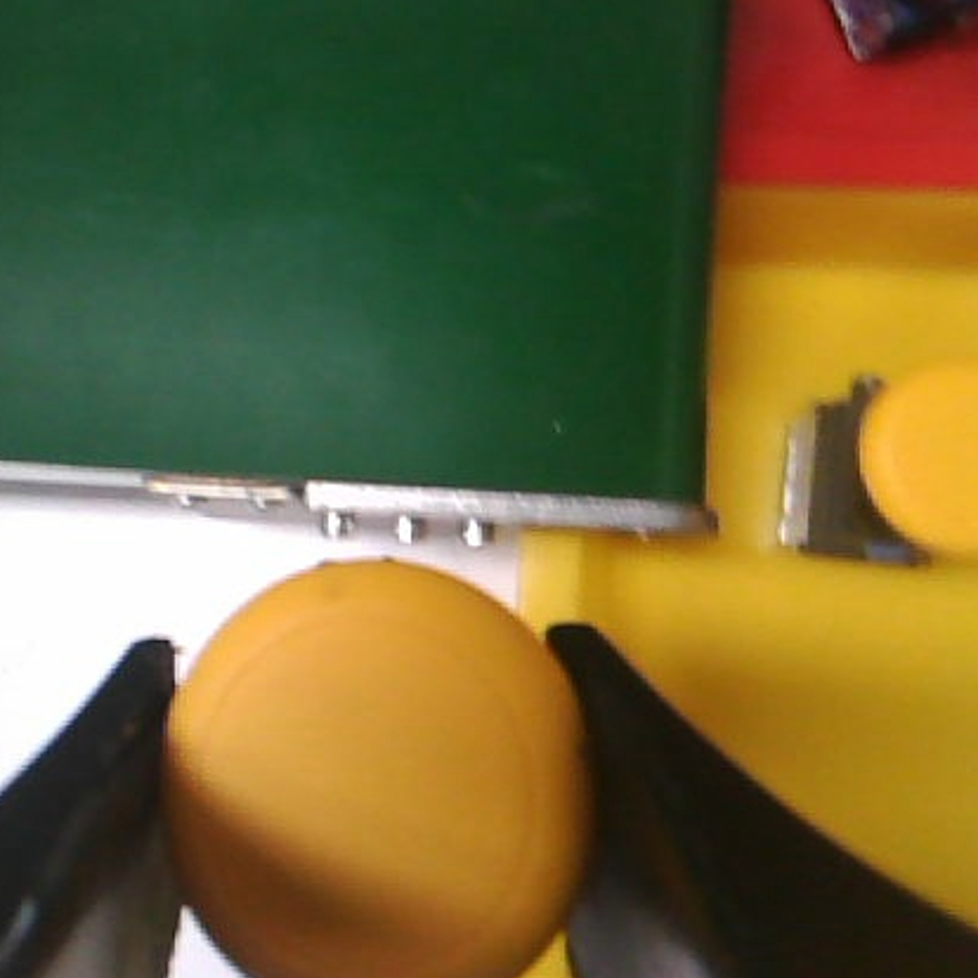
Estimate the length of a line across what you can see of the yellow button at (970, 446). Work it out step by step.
True size ≈ 3.5 cm
Opposite edges: (970, 362), (970, 556)
Apparent size = 556 - 362 = 194 px
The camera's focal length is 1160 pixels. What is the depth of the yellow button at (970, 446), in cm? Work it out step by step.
Depth = focal length × true size / apparent size = 1160 × 3.5 / 194 = 20.9 cm
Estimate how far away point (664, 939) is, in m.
0.076
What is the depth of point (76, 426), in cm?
23.6
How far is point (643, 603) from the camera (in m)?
0.285
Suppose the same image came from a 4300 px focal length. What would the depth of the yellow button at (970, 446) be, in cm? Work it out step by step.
Depth = focal length × true size / apparent size = 4300 × 3.5 / 194 = 77.6 cm
